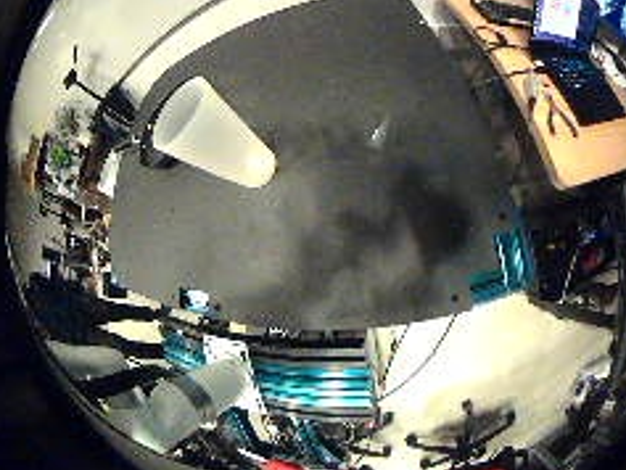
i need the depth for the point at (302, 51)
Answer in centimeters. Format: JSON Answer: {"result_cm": 35.4}
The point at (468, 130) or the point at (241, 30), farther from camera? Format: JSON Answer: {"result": "point at (241, 30)"}
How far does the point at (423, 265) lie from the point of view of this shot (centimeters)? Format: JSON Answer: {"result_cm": 23.7}
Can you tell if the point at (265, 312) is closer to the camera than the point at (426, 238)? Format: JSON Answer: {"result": false}
